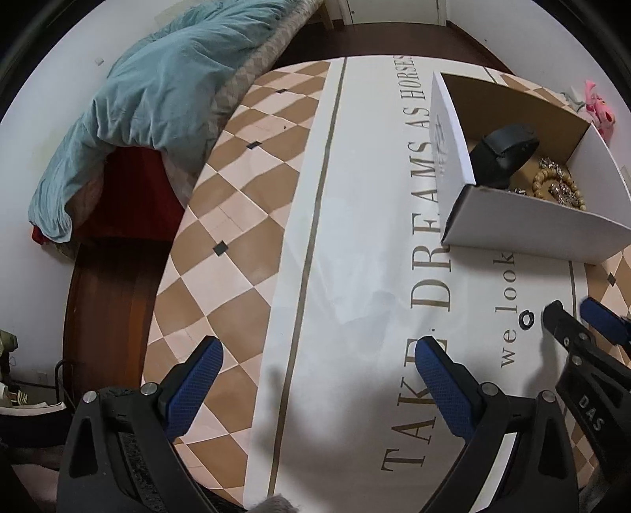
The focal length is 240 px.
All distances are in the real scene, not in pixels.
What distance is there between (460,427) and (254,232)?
190 mm

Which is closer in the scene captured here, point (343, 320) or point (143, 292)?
point (343, 320)

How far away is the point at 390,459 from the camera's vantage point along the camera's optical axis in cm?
11.7

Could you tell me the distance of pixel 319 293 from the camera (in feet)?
0.54

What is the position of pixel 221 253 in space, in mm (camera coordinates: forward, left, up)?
(198, 83, 13)

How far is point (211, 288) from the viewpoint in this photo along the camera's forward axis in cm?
18.9

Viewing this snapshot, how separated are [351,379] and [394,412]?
37 mm

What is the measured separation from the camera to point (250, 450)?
139 mm

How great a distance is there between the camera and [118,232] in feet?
1.92

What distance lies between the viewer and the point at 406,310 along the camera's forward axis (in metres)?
0.15

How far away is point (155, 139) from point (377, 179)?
0.965 feet

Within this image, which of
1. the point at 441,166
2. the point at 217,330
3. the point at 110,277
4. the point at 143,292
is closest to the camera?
the point at 441,166

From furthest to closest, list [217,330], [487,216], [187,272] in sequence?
[187,272], [217,330], [487,216]

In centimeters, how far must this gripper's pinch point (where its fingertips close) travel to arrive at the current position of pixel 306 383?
4.5

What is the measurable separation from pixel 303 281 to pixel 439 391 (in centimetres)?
11.5

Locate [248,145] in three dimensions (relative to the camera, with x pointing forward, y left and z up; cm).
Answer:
(23.6, 7.6, 13.5)

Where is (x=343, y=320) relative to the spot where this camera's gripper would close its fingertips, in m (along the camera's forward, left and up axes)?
(0.025, -0.018, 0.001)

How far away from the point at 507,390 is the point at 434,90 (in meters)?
0.22

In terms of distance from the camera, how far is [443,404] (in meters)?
0.08

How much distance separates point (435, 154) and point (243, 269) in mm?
183

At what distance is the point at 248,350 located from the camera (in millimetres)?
164

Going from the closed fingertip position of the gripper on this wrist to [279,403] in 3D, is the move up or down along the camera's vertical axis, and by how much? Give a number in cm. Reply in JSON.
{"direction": "down", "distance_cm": 5.8}

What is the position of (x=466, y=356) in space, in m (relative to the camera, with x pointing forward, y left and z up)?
(0.127, -0.096, -0.057)

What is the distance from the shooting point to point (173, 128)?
0.24 meters

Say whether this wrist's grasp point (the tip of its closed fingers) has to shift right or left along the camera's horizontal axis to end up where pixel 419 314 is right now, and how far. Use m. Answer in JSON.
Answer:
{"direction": "right", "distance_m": 0.066}

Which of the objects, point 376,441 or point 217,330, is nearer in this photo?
point 376,441

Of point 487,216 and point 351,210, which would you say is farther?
point 351,210
